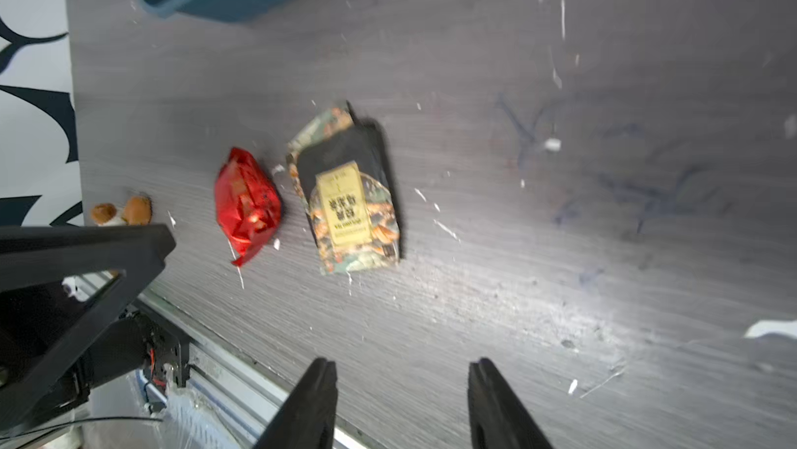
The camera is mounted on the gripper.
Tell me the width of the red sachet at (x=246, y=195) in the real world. Probably around 5.0 cm.
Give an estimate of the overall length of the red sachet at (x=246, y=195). Maybe 7.9 cm.
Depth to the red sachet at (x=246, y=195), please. Around 26.5 cm.
